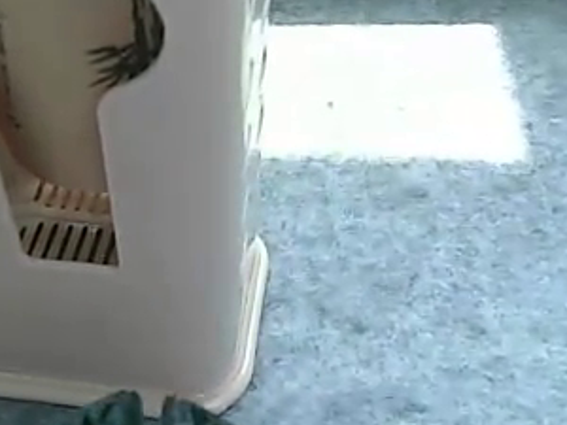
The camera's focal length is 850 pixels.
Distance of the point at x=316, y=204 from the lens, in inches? It's about 11.0 in away.
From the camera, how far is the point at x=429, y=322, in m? It's about 0.247 m away.
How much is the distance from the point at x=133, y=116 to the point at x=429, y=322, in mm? About 129 mm, straight-line.
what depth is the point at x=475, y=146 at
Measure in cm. 30.4 cm.
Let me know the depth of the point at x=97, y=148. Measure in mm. Estimated at 165 mm.
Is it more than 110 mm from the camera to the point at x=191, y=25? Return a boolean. true
